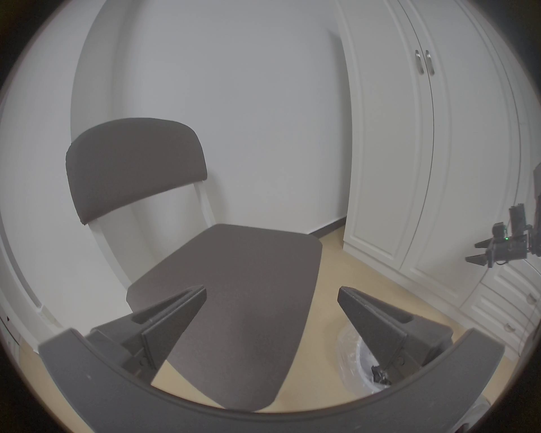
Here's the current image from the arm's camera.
I need the depth offset of the point at (320,187) relative to the point at (269,316), please. A rough figure will do.
=> Around 73 cm.
I need the depth offset of the point at (217,122) relative to the point at (299,258), please. A rough figure will do.
=> Around 21 cm.
I need the depth offset of the point at (386,257) relative to the point at (227,315), please. A rough figure will do.
=> Around 45 cm.
Could you work out the distance between the point at (299,258) and the point at (269,316)? A rough figure will do.
=> Around 14 cm.
The point at (261,284) is how far from the camera? A rough figure will do.
=> Around 25 cm.
